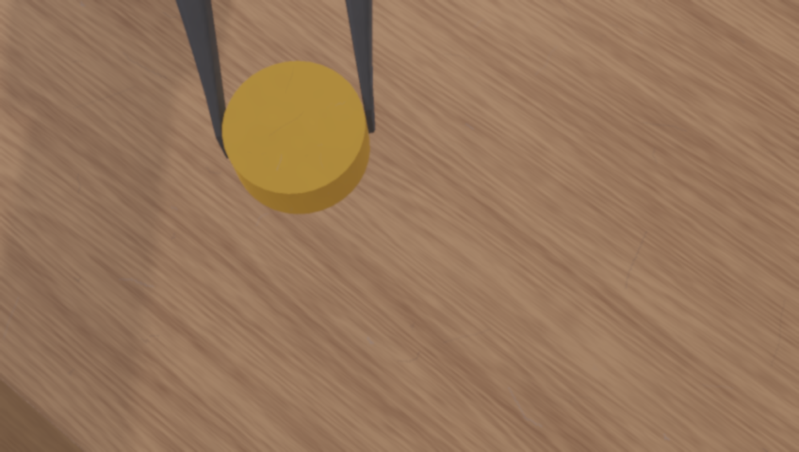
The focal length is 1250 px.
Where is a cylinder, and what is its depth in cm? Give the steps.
Location: (297, 137)
Edges: (267, 66), (328, 207)
Size in the image = √((328 - 267)² + (207 - 66)²) = 154 px
Actual size ≈ 5.0 cm
Distance = focal length · actual size / size in the image = 1250 · 5.0 / 154 = 40.6 cm
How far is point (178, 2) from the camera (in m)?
0.420
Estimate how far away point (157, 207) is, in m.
0.642
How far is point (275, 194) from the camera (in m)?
0.397
